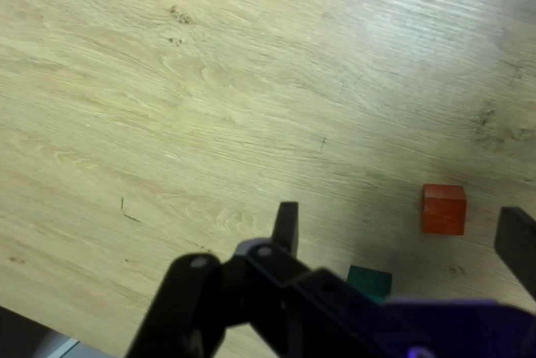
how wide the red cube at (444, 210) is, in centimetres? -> 4.1
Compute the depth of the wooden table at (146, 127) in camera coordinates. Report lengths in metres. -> 0.447
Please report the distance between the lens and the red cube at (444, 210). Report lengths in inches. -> 13.9
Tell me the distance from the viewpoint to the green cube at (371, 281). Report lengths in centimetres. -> 41.4
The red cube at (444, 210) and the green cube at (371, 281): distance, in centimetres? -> 12.0
